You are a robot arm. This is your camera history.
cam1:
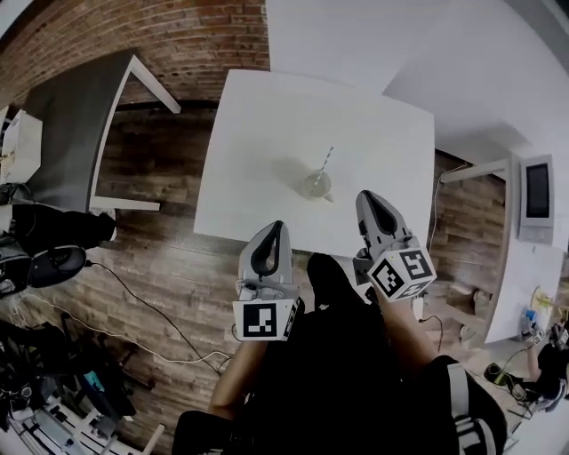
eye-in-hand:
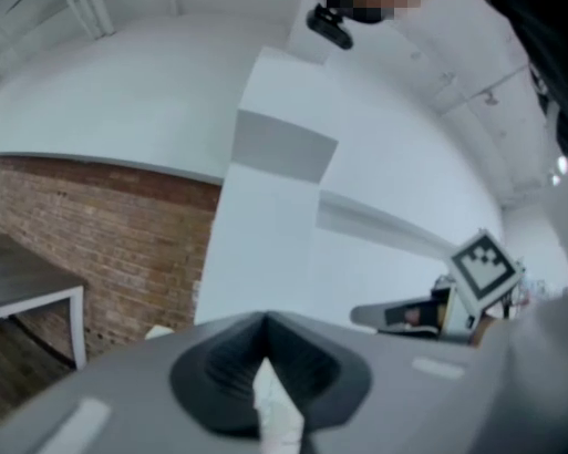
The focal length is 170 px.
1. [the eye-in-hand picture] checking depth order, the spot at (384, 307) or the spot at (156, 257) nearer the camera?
spot at (384, 307)
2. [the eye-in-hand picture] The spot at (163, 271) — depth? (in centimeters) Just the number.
65.9
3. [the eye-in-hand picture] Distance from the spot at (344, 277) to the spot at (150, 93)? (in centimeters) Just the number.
151.1
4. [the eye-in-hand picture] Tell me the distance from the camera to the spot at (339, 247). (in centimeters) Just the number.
93.6
